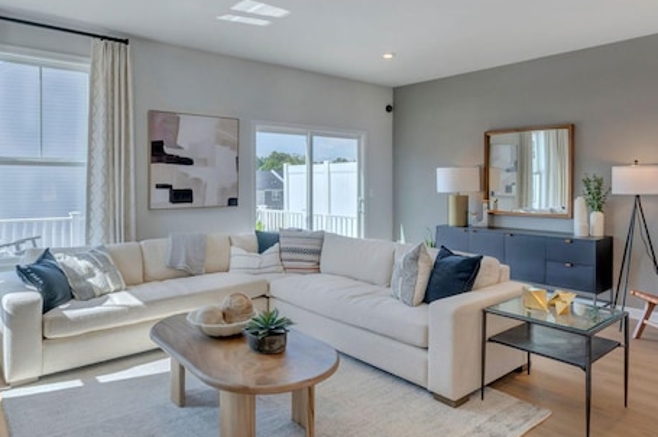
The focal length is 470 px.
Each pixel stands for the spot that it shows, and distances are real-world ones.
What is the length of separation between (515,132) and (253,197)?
314 cm

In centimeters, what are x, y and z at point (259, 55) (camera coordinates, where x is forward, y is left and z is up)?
(520, 76, 179)

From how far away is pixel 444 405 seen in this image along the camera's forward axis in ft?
9.12

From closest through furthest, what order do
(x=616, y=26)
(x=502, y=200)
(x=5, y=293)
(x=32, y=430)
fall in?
(x=32, y=430)
(x=5, y=293)
(x=616, y=26)
(x=502, y=200)

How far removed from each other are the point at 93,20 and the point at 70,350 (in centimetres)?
280

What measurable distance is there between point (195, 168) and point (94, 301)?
1914 mm

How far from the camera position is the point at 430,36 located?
448 centimetres

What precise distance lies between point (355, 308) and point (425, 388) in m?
0.74

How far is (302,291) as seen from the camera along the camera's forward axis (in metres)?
3.94

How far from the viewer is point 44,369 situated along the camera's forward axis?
3.23 m

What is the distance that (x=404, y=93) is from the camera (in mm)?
6758

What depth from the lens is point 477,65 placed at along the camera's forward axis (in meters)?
5.56

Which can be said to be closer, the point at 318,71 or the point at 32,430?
the point at 32,430

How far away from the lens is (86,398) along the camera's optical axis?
9.68 ft

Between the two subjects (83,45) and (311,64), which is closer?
(83,45)

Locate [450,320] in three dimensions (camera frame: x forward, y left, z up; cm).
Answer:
(271, -71, -59)

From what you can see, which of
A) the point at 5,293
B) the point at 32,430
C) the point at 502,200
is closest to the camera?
the point at 32,430

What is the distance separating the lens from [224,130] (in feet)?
17.2

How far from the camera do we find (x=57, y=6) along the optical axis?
386 centimetres

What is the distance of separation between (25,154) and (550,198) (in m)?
5.19

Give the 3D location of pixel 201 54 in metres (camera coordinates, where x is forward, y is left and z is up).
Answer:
(5.05, 1.35, 1.75)

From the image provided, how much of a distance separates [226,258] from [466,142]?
11.0 feet
